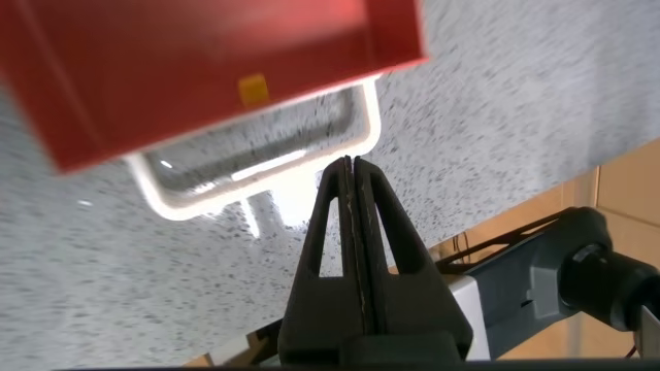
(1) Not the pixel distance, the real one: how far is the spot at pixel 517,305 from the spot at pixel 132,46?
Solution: Approx. 485 mm
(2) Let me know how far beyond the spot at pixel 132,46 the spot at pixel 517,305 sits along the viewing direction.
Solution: Approx. 237 mm
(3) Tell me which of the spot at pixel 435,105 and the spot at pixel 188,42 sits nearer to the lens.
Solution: The spot at pixel 188,42
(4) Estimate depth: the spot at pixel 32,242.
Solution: Approx. 200 mm
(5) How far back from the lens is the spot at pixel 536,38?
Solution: Approx. 286 mm
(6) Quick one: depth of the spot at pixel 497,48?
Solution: Approx. 275 mm
